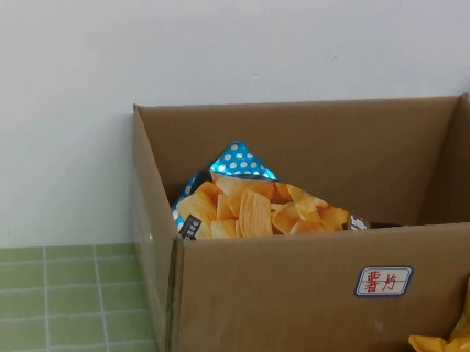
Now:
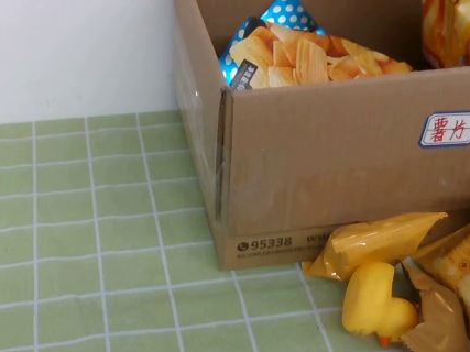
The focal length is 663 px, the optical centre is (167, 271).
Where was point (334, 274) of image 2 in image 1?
out of view
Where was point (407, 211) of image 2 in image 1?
out of view
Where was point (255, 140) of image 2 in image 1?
[204, 284]
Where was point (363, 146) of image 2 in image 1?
[304, 294]
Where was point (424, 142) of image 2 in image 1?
[359, 292]
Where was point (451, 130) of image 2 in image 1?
[384, 282]
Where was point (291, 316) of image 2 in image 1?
out of view
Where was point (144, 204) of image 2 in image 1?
[97, 334]
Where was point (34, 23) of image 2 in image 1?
[1, 161]
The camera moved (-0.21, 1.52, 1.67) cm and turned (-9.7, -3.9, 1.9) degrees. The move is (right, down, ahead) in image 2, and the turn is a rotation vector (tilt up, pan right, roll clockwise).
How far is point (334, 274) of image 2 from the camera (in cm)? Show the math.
In image 1: out of view, so can't triangulate
Depth ≈ 47.0 cm
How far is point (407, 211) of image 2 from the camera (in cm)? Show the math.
In image 1: out of view, so can't triangulate
Depth ≈ 46.1 cm
